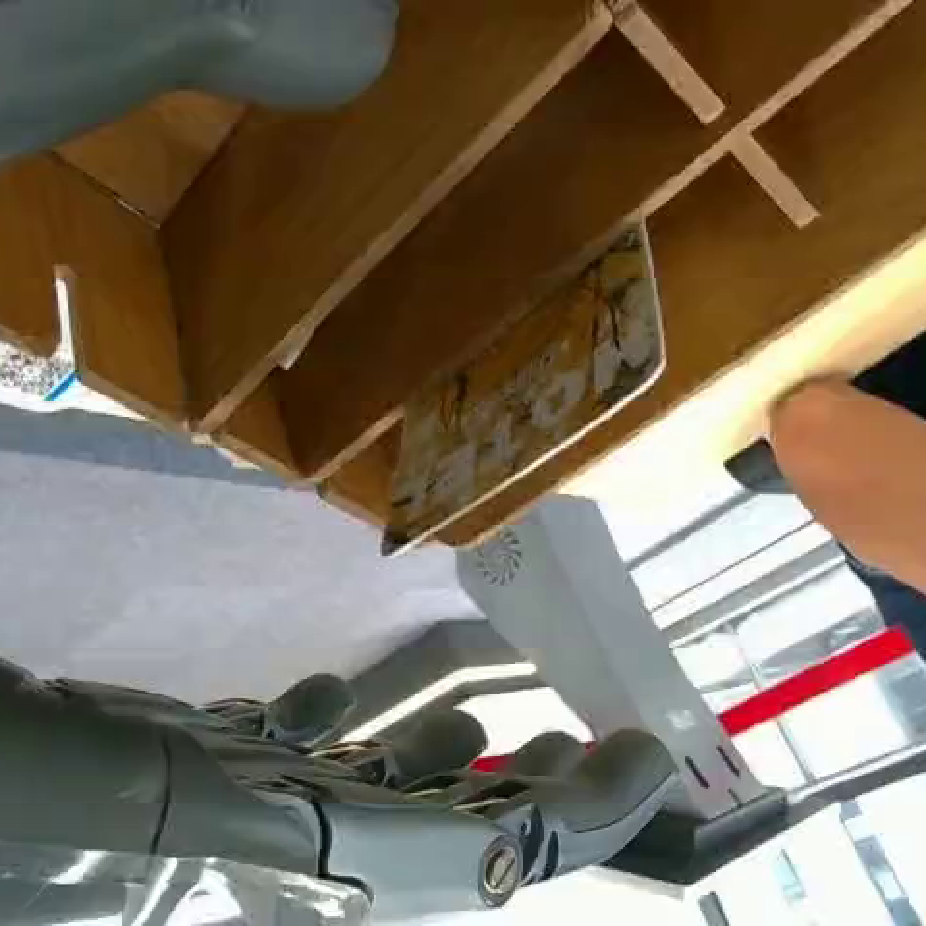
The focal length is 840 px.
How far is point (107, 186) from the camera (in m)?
0.17
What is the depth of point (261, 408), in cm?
17.0
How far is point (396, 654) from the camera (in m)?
3.29
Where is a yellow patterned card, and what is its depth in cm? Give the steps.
Pixel: (527, 386)
Endpoints: (390, 504), (656, 294)
Apparent span = √((656 − 390)² + (504 − 294)²) = 339 px
Actual span ≈ 5.4 cm
Depth = focal length × actual span ÷ apparent span = 840 × 5.4 ÷ 339 = 13.4 cm
